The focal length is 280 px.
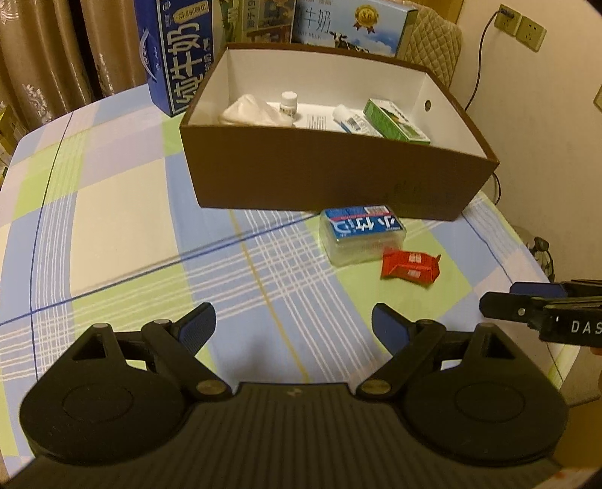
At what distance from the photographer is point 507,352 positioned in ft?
0.215

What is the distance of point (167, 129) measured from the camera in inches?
15.64

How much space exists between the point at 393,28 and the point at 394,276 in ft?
1.425

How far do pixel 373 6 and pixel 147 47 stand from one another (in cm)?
39.5

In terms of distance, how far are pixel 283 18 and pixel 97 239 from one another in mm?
485

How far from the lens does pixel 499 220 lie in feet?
1.174

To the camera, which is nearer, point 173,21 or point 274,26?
point 173,21

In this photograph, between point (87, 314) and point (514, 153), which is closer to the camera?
point (87, 314)

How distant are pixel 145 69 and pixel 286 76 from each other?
0.824 feet

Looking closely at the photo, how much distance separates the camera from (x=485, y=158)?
269 mm

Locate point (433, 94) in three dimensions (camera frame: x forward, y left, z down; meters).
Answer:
(0.373, -0.227, -0.235)

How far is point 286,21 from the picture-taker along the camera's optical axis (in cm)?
41.7

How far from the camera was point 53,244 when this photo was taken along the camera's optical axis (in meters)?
0.269

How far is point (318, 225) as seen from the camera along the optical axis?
1.065ft

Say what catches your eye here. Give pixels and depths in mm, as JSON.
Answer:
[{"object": "small white bottle", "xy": [289, 102], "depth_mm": 388}, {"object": "red snack packet", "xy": [410, 265], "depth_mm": 271}, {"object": "white tube", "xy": [354, 122], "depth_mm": 406}, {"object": "worktop", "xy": [113, 211], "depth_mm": 307}, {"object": "green carton", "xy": [395, 120], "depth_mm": 396}, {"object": "crumpled white cloth", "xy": [252, 111], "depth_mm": 345}]

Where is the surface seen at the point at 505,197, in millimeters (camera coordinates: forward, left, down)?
(720, -689, -135)

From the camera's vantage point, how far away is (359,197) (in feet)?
1.003

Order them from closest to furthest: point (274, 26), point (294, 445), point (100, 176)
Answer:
point (294, 445) < point (100, 176) < point (274, 26)
